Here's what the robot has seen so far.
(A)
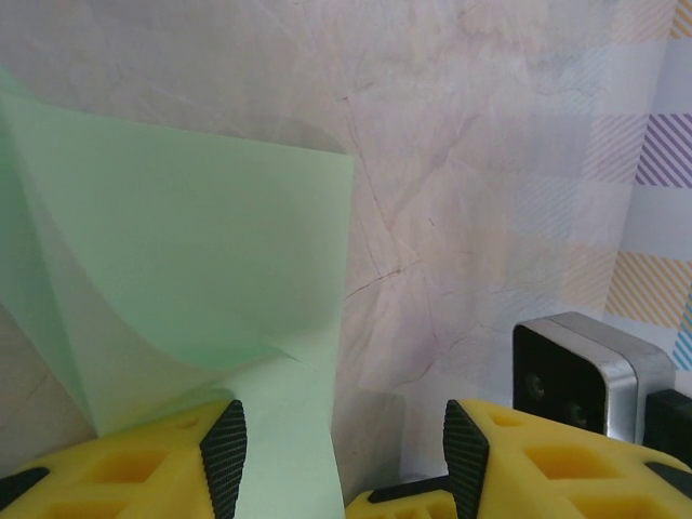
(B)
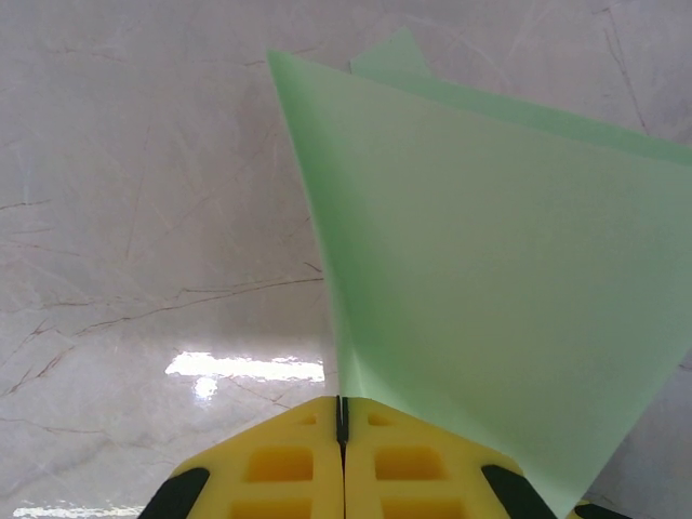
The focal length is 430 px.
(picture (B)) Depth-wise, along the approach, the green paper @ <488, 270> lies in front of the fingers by 3.3 cm.
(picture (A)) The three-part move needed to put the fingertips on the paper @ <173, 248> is 3.1 cm left, 4.0 cm up and 0.3 cm forward.
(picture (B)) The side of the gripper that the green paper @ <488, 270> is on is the right.
